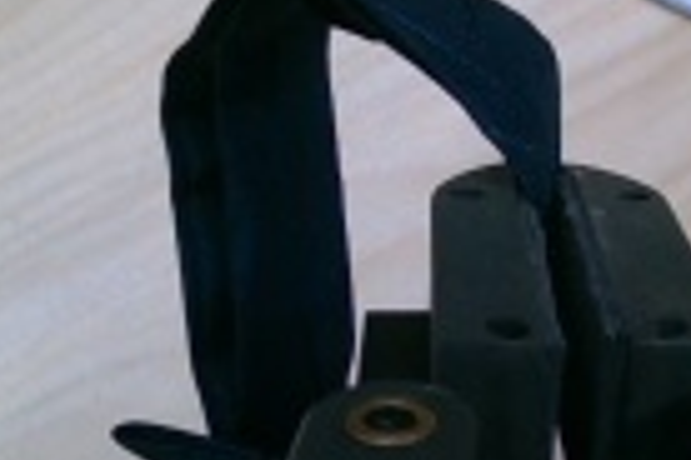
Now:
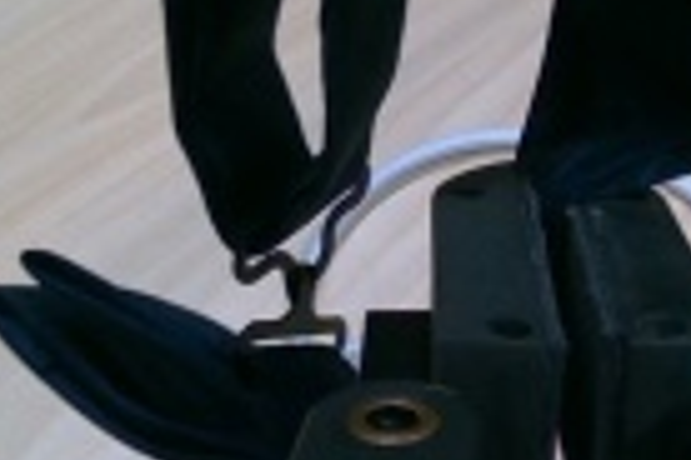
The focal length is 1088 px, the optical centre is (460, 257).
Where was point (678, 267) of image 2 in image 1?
on the gripper
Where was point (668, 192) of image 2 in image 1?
out of view
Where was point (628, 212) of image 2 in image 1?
on the gripper
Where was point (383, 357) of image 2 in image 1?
on the gripper
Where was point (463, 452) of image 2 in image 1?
on the gripper
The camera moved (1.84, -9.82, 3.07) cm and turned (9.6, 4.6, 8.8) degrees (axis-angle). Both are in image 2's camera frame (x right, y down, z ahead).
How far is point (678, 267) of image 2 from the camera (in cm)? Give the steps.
In image 1: it moves with the camera, so can't triangulate
Estimated depth ≈ 9.5 cm
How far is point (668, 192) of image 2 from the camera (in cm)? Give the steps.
In image 1: out of view, so can't triangulate
Estimated depth ≈ 31.5 cm
